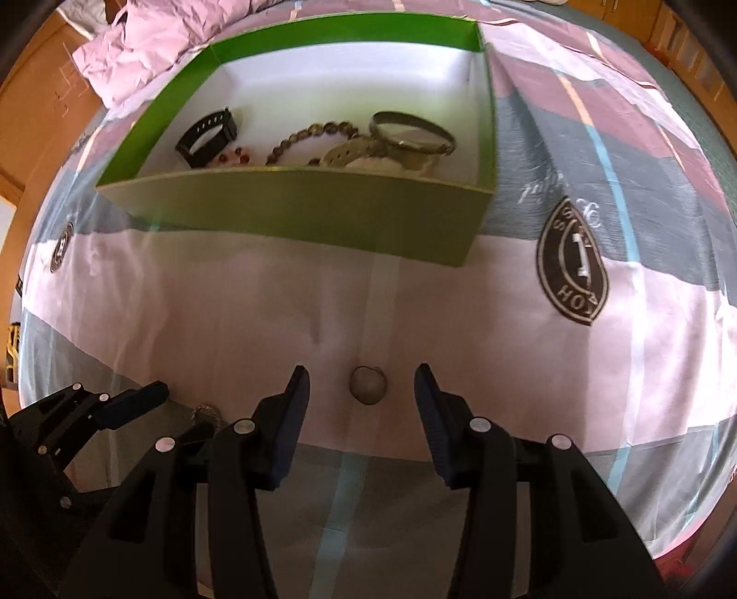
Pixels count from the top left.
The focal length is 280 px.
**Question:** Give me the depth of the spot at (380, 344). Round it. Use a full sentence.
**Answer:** The range from the camera to the spot at (380, 344) is 15 centimeters.

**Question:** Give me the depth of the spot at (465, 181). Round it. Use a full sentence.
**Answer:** The range from the camera to the spot at (465, 181) is 16 centimeters.

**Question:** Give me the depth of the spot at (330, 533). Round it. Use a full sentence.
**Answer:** The range from the camera to the spot at (330, 533) is 12 centimeters.

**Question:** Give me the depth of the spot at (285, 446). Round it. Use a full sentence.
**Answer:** The range from the camera to the spot at (285, 446) is 8 centimeters.

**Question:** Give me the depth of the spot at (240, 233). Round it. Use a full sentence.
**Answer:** The range from the camera to the spot at (240, 233) is 18 centimeters.

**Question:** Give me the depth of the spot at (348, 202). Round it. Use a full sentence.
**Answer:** The range from the camera to the spot at (348, 202) is 12 centimeters.

